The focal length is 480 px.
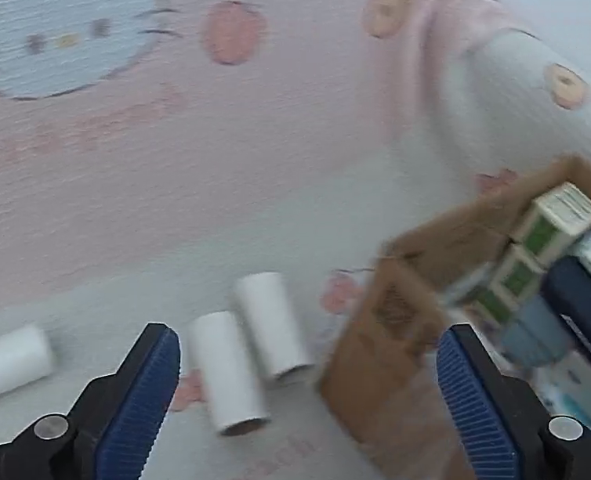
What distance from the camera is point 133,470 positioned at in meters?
0.08

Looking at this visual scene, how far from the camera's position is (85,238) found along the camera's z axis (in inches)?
16.43

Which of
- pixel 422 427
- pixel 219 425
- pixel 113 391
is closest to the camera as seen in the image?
pixel 113 391

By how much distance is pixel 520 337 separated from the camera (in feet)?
1.37

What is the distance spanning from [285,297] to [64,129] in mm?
247

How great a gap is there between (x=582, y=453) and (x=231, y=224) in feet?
1.48

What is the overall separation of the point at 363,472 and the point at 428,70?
1.433 feet

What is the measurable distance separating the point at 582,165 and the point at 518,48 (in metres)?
0.15

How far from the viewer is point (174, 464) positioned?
34.0 centimetres

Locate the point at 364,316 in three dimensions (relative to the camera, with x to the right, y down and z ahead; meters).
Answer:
(0.045, 0.050, 0.308)

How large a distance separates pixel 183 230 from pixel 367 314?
9.20 inches

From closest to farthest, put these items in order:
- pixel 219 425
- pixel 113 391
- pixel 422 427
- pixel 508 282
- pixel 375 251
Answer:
pixel 113 391
pixel 422 427
pixel 219 425
pixel 508 282
pixel 375 251

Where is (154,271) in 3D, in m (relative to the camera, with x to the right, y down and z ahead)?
(-0.135, 0.031, 0.447)

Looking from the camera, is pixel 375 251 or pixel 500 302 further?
pixel 375 251

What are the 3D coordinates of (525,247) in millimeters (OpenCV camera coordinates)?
(208, 9, 401)

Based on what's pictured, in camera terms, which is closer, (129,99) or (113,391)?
(113,391)

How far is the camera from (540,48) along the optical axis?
46.0 cm

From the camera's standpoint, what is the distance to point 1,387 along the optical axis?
0.32 meters

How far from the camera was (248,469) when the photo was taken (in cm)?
35.1

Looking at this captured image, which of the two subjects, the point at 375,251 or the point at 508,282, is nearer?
the point at 508,282

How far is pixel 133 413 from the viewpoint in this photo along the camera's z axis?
86 millimetres

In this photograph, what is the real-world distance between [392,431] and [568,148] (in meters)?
0.33

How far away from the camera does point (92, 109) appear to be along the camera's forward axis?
15.24 inches
